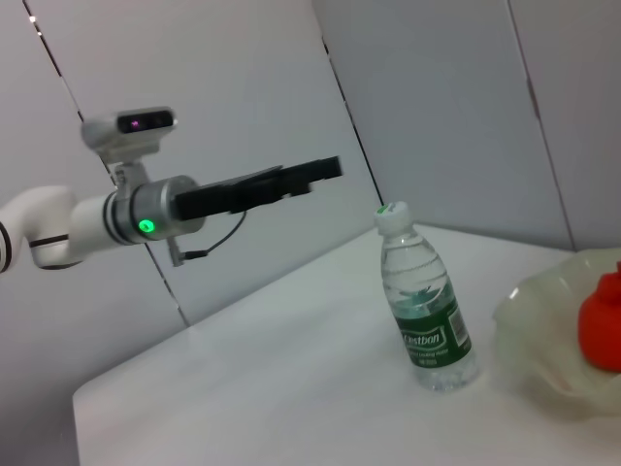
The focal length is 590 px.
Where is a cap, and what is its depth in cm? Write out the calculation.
Pixel: (393, 217)
Edges: (375, 224), (409, 212)
Span in pixels = sqrt((409 - 375)**2 + (224 - 212)**2) = 36 px
Actual span ~ 3.1 cm
Depth = focal length * actual span / span in pixels = 590 * 3.1 / 36 = 50.8 cm
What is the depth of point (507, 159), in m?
0.748
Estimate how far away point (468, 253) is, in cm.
80.7
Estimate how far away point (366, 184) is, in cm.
104.4
